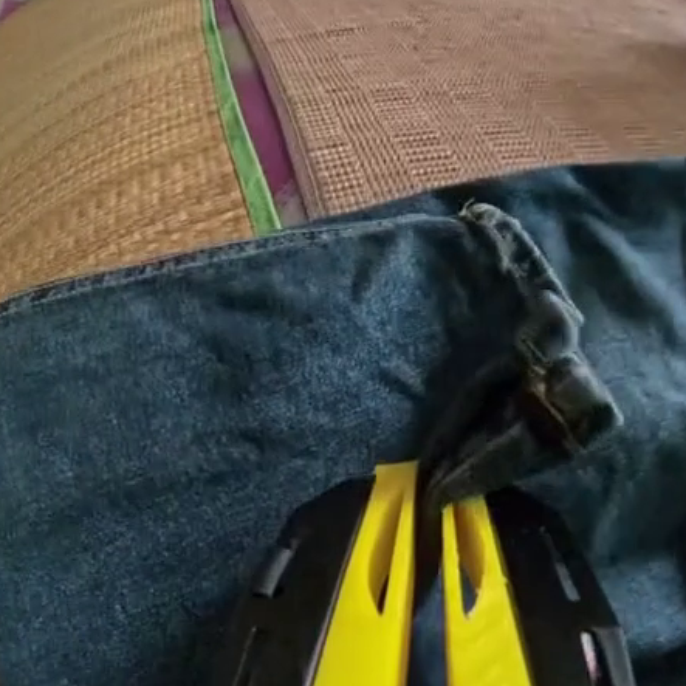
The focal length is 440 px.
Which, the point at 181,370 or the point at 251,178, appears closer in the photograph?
the point at 181,370

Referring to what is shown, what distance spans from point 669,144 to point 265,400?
371mm

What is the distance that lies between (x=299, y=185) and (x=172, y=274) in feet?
0.31

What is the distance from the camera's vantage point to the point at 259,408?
17.7 cm

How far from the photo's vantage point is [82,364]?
0.21 metres

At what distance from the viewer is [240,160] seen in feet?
0.92

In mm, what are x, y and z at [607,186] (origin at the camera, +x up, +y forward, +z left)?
(103, 228, -150)

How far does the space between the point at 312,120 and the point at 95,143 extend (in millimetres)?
183

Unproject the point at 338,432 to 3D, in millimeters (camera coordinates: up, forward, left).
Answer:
(-36, 176, 2)

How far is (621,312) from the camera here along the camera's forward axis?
0.19m

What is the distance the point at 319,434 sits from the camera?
176mm

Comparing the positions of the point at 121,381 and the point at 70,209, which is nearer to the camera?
the point at 121,381

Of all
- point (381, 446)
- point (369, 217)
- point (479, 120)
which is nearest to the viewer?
point (381, 446)

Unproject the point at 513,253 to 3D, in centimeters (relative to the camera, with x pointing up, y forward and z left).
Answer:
(4.6, 20.2, -8.0)

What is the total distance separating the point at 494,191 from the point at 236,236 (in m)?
0.14

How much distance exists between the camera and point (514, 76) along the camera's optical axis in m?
0.34

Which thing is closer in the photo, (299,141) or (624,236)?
(624,236)

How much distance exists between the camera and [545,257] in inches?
8.05

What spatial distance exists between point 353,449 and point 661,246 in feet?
0.68

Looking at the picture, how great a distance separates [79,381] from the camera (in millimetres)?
203

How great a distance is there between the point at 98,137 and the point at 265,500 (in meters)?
0.34

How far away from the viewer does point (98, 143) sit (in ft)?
1.07

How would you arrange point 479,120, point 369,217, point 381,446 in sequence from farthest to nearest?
1. point 479,120
2. point 369,217
3. point 381,446
